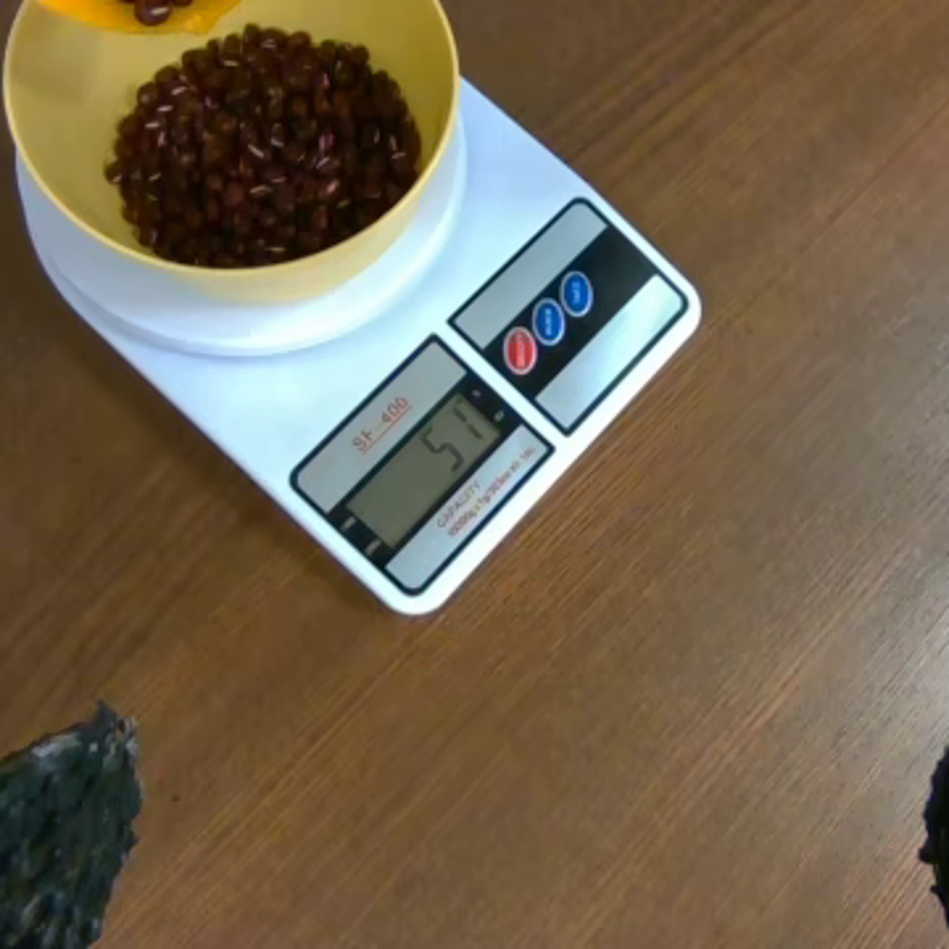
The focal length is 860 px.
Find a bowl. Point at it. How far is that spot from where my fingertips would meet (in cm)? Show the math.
Where the fingertips would meet: pixel (537, 779), depth: about 9.5 cm
Bowl: pixel (75, 69), depth: about 24.3 cm
Ahead = object depth - fingertip depth = 24.3 - 9.5 = 14.8 cm
Right of the fingertips: about -13.4 cm
Down from the fingertips: about -15.0 cm
Straight-line distance = sqrt(ahead^2 + right^2 + down^2) = sqrt(14.8^2 + (-13.4)^2 + (-15.0)^2) = 25.0 cm
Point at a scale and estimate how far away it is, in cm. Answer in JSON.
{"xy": [407, 396], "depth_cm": 27.9}
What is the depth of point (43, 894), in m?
0.08
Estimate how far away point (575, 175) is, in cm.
30.3
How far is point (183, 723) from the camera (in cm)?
26.9
